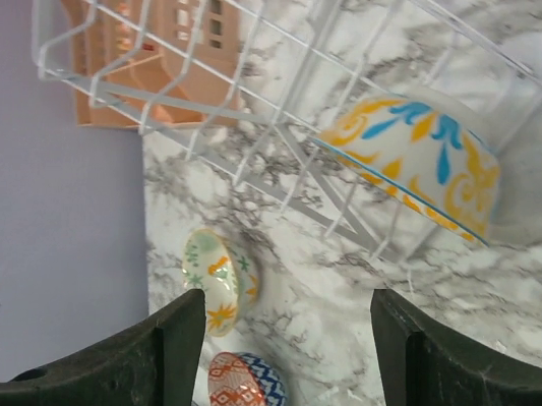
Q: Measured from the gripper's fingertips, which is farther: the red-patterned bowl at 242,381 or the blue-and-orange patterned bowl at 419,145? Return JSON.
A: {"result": "red-patterned bowl"}
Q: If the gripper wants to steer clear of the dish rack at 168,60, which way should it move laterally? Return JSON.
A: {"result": "right"}
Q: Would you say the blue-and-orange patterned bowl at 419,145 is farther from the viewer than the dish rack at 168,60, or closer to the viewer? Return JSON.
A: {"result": "closer"}
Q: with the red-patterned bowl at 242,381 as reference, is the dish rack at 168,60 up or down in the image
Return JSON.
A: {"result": "up"}
